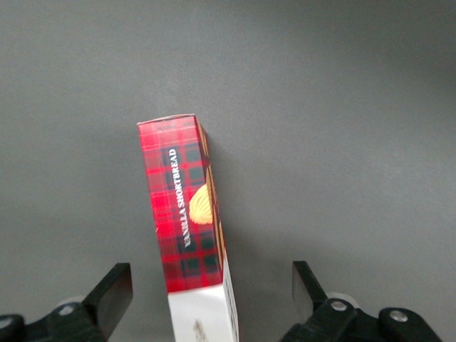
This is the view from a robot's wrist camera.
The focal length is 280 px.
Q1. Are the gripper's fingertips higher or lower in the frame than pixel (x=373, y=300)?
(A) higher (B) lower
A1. (A)

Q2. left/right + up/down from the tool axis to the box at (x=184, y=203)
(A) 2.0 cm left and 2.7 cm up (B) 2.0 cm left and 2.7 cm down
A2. (A)

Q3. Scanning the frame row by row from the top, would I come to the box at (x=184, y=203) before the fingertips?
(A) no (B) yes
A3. (B)

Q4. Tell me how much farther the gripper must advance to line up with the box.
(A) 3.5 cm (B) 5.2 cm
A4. (A)

